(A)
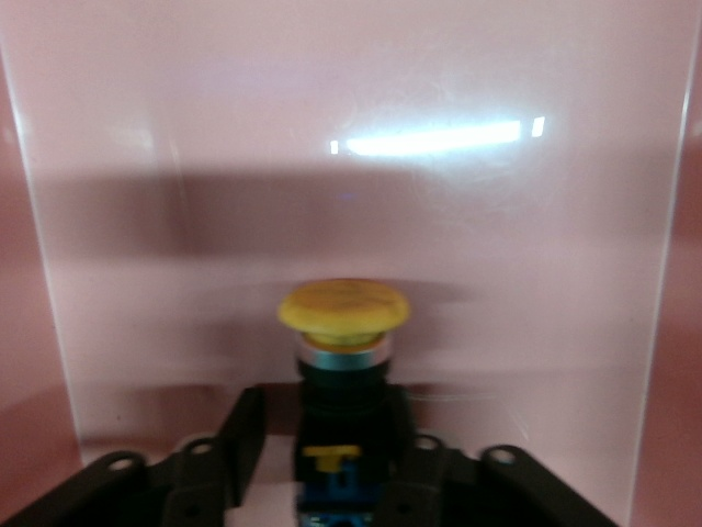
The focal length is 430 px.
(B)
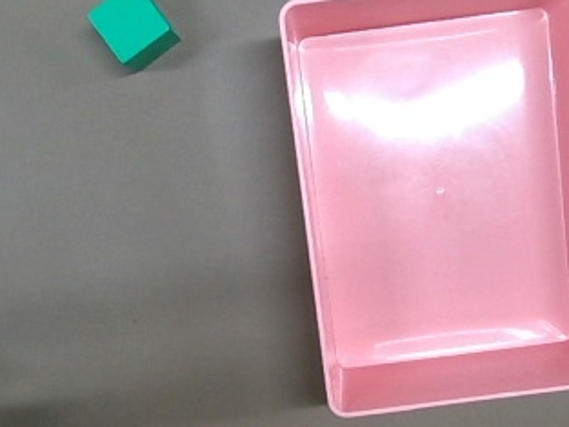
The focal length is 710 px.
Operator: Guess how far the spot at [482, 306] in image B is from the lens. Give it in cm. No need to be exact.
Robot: about 63 centimetres
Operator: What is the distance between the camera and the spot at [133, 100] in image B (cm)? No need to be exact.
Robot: about 64 centimetres
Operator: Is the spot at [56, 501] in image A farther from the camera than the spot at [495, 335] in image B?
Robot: no
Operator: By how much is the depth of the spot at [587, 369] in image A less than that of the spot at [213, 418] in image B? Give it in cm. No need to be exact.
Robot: 51 centimetres
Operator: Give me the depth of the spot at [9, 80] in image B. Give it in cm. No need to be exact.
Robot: about 64 centimetres
